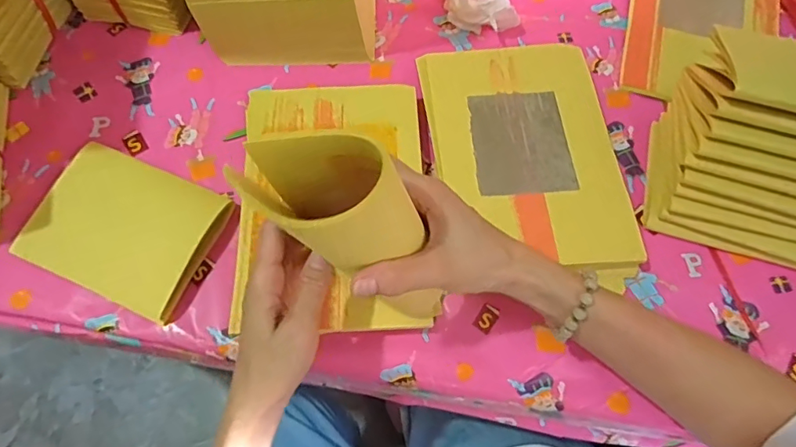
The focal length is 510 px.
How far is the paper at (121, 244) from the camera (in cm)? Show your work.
Edge pixels: (48, 191), (200, 264)
True size ≈ 15.2 cm
Size in pixels = sqrt((200 - 48)^2 + (264 - 191)^2) = 169 px
Depth = focal length * true size / size in pixels = 510 * 15.2 / 169 = 45.9 cm
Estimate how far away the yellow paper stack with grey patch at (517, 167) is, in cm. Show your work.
Edge pixels: (537, 45), (616, 292)
True size ≈ 24.7 cm
Size in pixels = sqrt((616 - 537)^2 + (292 - 45)^2) = 259 px
Depth = focal length * true size / size in pixels = 510 * 24.7 / 259 = 48.6 cm
